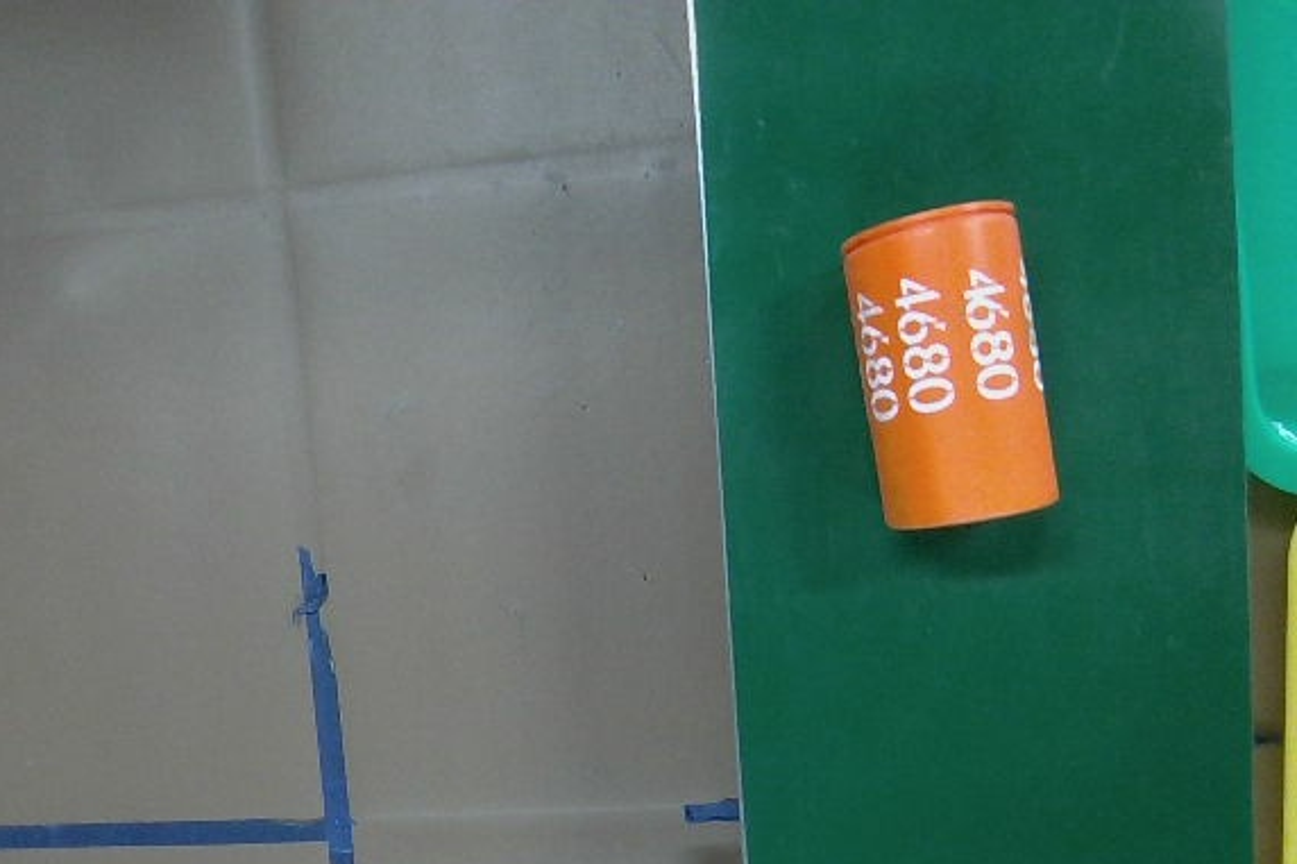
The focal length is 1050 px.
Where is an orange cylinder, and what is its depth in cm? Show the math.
Location: (937, 277)
Opposite edges: (924, 212), (975, 521)
Span in the image = sqrt((975 - 924)^2 + (521 - 212)^2) = 313 px
Physical span ≈ 8.3 cm
Distance = focal length * physical span / span in the image = 1050 * 8.3 / 313 = 27.8 cm
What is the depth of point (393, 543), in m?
0.41
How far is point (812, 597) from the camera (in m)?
0.31
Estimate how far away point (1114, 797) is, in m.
0.31
